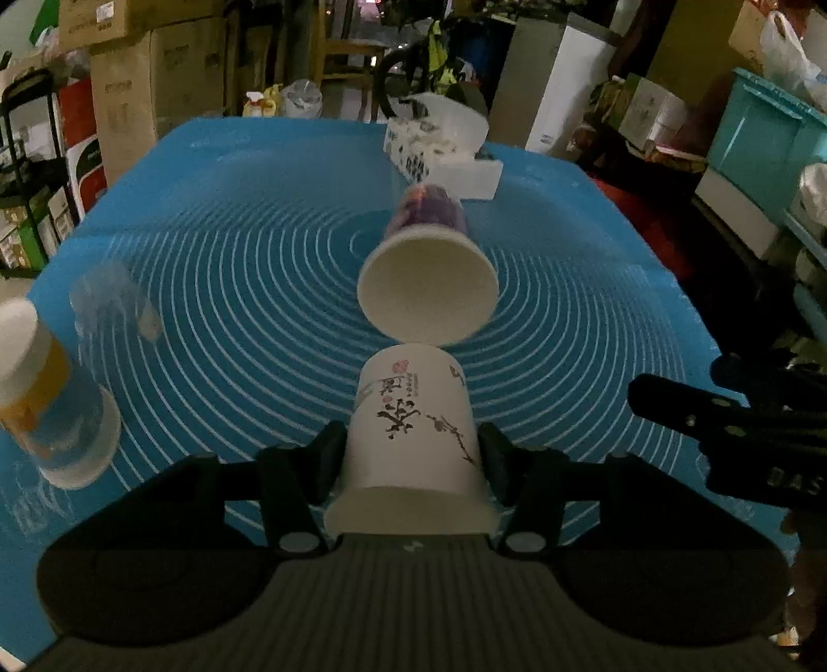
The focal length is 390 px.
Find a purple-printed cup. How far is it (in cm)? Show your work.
Pixel: (429, 288)
Edges: (381, 242), (495, 308)
Size in pixels = √((495 − 381)² + (308 − 242)²) = 132 px
True size ≈ 7.8 cm
Depth = focal length × true size ÷ size in pixels = 390 × 7.8 ÷ 132 = 23.0 cm
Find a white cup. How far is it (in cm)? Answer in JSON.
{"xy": [412, 470], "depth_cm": 10.3}
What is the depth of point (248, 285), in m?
0.255
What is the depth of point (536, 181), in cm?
49.0
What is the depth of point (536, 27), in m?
1.242
